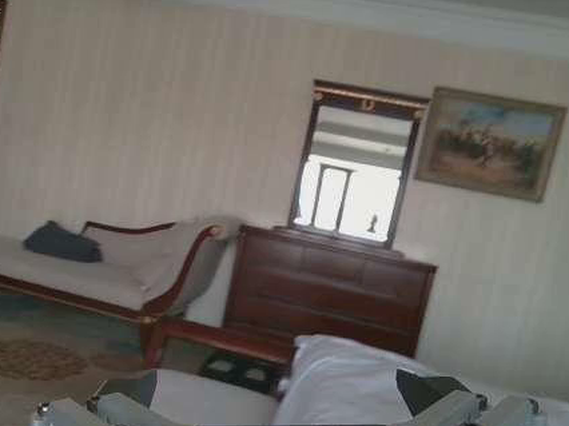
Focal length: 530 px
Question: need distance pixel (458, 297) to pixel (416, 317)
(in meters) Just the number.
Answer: 0.5

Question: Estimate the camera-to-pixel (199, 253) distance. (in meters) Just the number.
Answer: 2.8

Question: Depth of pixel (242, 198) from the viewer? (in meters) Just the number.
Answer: 3.5

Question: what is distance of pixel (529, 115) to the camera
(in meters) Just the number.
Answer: 3.3

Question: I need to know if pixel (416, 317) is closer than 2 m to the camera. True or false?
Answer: False

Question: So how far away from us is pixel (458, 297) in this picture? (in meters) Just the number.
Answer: 3.3

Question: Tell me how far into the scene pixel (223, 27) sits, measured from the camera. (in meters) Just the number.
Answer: 3.5

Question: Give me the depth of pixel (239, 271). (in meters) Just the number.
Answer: 3.0

